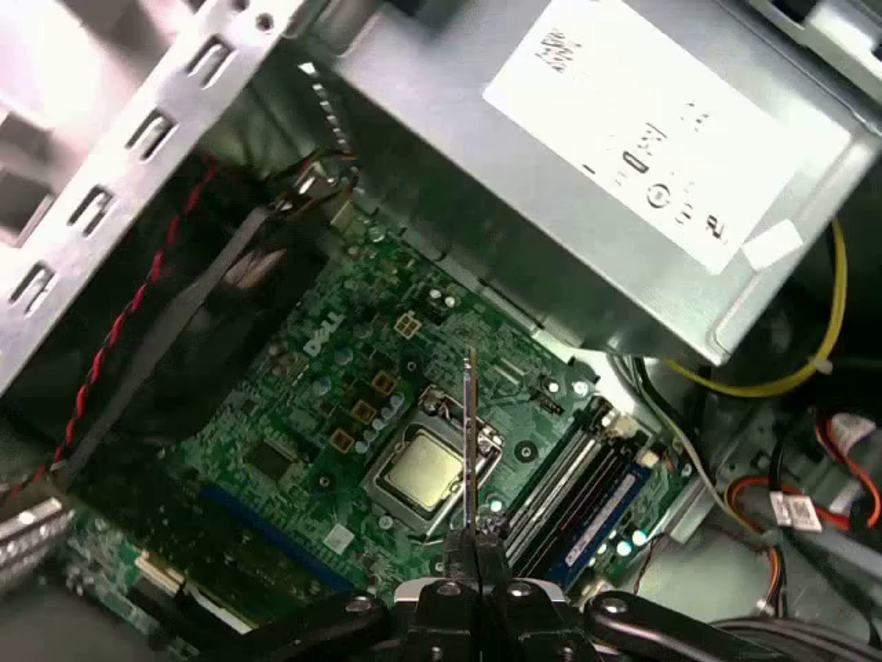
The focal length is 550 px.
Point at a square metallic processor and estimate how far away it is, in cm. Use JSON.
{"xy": [427, 468], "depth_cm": 28.1}
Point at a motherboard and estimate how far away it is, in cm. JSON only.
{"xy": [317, 488], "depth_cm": 28.4}
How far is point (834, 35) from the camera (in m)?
0.14
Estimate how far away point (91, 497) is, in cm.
27.9
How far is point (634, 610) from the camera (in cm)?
10.6
